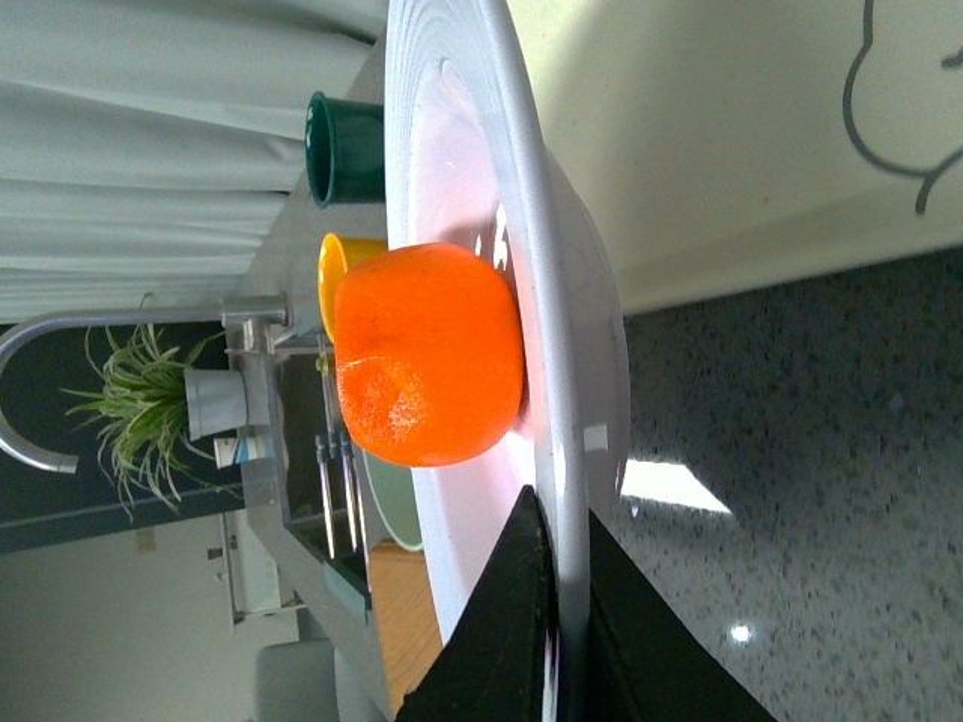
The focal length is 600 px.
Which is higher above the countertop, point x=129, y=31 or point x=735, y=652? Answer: Point x=129, y=31 is higher.
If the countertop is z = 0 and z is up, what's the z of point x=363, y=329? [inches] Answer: It's 5.1 inches up.
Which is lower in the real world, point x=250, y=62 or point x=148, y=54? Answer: Point x=250, y=62 is lower.
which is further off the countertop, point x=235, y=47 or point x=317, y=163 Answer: It's point x=235, y=47.
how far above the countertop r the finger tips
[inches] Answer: The drop is 4.7 inches.
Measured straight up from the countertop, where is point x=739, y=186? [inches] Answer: It's 0.0 inches up.
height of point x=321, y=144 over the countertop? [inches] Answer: Its height is 2.3 inches.
